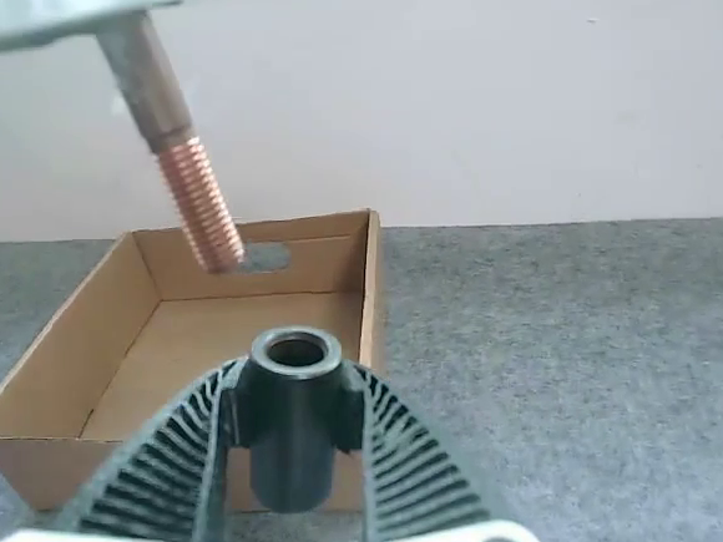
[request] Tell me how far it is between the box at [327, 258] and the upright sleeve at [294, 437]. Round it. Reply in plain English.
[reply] Around 11 in.
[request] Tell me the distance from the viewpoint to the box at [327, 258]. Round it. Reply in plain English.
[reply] 16 in.
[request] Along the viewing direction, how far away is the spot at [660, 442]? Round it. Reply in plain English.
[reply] The depth is 11 in.
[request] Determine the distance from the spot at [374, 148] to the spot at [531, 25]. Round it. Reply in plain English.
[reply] Somewhere around 6 in.
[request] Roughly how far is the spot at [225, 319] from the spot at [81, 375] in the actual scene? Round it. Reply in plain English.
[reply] That's roughly 4 in.
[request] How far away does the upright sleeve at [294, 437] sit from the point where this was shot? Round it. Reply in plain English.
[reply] Looks like 4 in.
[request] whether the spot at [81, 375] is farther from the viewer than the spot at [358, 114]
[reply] No.
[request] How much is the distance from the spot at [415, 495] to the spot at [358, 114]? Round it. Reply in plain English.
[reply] It comes to 15 in.
